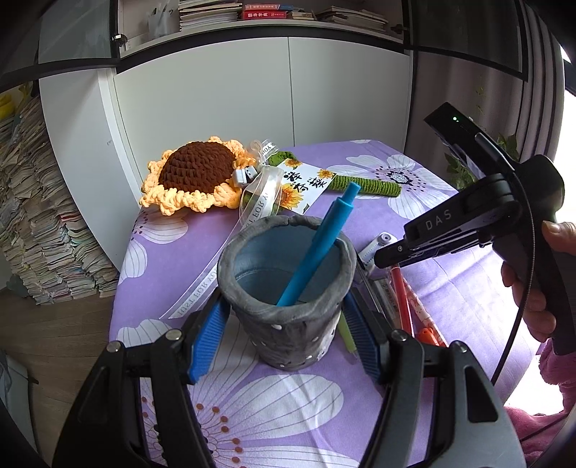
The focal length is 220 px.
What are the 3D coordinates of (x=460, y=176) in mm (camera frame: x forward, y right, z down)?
(486, 502, -171)

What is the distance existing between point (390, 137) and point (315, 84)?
16.30 inches

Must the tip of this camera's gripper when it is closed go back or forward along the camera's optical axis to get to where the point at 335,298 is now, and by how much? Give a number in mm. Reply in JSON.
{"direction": "back", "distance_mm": 37}

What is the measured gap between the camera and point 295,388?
13.9 cm

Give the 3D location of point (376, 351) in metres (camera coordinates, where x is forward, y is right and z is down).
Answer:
(0.067, 0.031, 0.042)

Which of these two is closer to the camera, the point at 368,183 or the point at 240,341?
the point at 240,341

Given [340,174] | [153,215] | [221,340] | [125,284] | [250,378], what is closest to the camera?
[250,378]

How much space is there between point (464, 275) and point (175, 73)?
74.7 cm

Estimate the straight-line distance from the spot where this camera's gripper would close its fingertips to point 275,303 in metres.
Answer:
0.037

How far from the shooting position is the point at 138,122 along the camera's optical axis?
465 millimetres

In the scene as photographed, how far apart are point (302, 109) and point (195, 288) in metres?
0.632

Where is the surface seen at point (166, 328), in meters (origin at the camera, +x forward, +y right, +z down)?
(0.175, -0.118, 0.090)

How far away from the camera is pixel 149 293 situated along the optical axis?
0.207 metres

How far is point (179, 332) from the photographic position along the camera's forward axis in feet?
0.243

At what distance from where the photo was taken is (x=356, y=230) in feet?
0.888

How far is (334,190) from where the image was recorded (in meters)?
0.341

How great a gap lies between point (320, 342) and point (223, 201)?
0.766 feet

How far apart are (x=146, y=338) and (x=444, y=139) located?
1.005 ft

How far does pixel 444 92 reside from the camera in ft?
1.868

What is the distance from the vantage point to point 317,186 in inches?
11.85

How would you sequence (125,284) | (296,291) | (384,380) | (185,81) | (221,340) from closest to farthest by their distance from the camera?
(384,380) < (296,291) < (221,340) < (125,284) < (185,81)

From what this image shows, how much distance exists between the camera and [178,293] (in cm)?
20.9

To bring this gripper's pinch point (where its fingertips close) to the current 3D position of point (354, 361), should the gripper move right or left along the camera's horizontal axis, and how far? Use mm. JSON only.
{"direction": "right", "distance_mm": 52}

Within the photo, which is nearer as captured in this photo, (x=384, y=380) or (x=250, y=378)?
(x=384, y=380)

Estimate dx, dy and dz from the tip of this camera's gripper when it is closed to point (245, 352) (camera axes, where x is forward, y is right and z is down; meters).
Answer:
(0.032, -0.036, 0.062)

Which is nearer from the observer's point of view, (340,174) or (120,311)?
(120,311)

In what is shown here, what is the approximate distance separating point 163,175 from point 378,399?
14.94 inches
